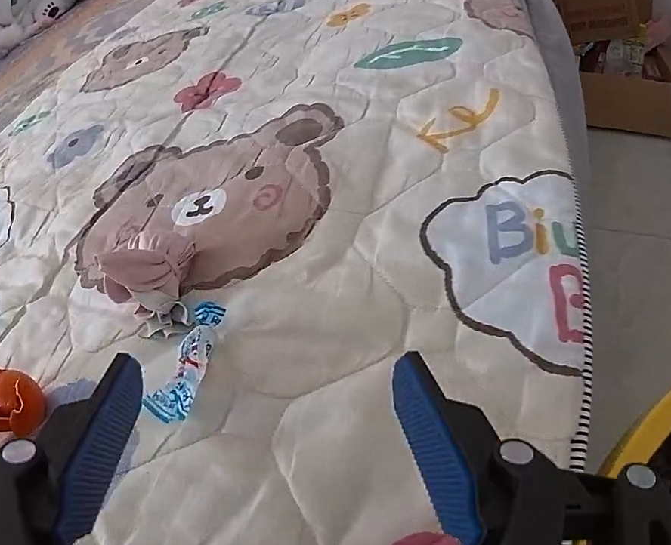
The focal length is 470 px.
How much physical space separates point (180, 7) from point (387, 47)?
0.67 m

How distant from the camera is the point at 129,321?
27.8 cm

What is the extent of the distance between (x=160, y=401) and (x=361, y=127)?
0.819 ft

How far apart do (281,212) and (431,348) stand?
140mm

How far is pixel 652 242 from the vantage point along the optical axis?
0.86 meters

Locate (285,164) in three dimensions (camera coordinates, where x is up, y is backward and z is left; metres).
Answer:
(0.080, -0.336, 0.036)

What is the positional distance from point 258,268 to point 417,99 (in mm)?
197

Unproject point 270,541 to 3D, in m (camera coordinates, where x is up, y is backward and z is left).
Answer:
(-0.116, -0.173, 0.023)

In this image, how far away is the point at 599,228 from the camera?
0.92 metres

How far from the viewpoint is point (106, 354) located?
262 millimetres

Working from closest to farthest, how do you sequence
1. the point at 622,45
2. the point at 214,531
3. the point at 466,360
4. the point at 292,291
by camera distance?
1. the point at 214,531
2. the point at 466,360
3. the point at 292,291
4. the point at 622,45

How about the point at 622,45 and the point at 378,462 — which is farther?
the point at 622,45

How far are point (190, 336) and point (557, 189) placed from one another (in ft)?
0.78

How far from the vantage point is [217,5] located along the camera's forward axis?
76.3cm

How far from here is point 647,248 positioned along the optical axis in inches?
33.62

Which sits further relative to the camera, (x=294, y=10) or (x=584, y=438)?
(x=294, y=10)

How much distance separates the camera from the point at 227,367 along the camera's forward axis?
0.772ft

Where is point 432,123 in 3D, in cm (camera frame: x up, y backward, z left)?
(11.1, -33.5, -7.6)

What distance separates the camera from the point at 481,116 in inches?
12.90

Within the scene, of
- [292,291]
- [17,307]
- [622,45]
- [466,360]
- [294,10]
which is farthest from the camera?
[622,45]

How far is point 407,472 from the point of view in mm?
186

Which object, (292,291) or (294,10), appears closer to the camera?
(292,291)
